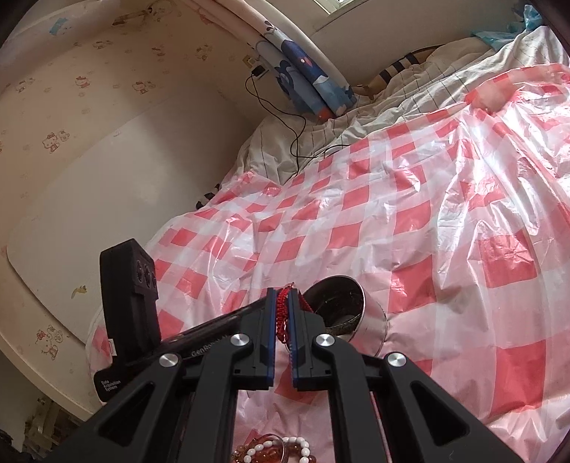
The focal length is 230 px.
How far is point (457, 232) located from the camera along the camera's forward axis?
190 mm

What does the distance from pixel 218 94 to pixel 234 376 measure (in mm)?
1405

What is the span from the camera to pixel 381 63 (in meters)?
0.698

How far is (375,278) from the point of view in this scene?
247 millimetres

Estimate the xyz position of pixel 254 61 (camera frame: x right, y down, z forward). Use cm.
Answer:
(-15.4, -87.4, 92.2)

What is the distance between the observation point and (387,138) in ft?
1.576

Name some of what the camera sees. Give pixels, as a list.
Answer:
- bead bracelets (278,455)

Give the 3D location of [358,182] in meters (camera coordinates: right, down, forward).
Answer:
(0.149, -0.101, 0.443)

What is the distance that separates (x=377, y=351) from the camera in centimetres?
17.9

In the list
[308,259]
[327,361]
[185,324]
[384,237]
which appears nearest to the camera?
[327,361]

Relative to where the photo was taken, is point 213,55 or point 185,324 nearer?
point 185,324

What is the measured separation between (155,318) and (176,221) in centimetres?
48.8

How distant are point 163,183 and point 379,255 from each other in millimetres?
846

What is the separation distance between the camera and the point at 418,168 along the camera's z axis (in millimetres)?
330

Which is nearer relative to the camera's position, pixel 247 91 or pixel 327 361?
pixel 327 361

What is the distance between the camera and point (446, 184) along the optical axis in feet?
0.817

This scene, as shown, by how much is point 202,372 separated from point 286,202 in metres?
0.590

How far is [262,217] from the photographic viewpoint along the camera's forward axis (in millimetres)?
593
